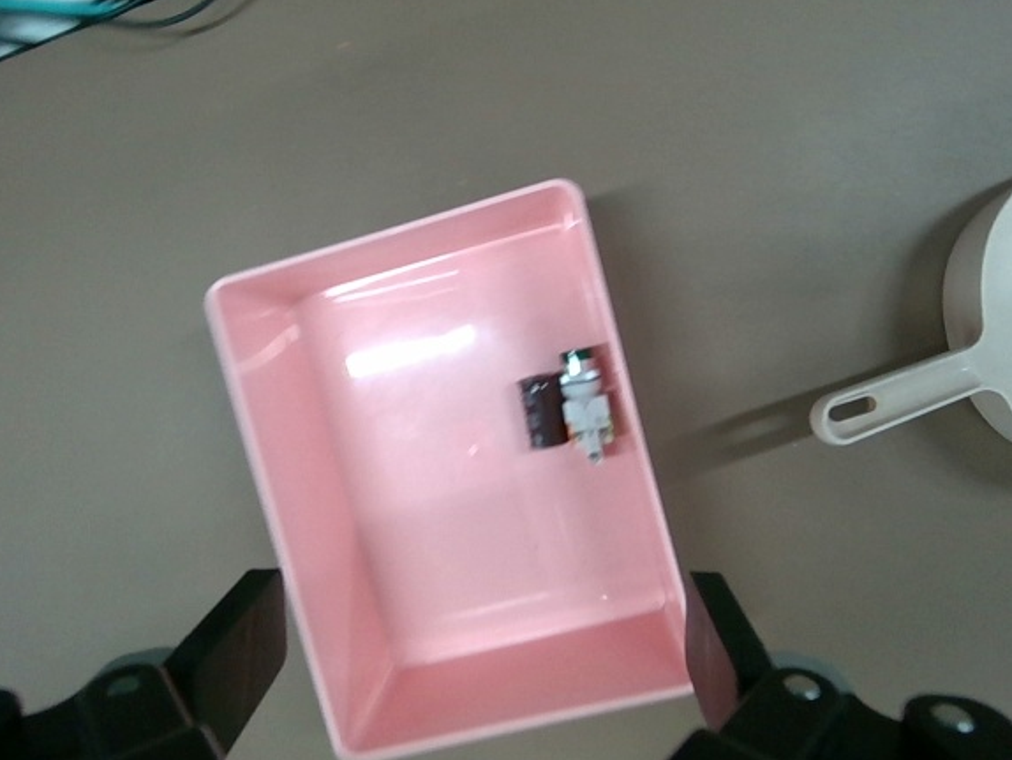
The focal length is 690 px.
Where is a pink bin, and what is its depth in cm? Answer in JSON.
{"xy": [485, 588], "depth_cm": 52.0}
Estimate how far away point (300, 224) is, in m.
0.524
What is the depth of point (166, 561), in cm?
53.7
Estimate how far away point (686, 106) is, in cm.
50.2
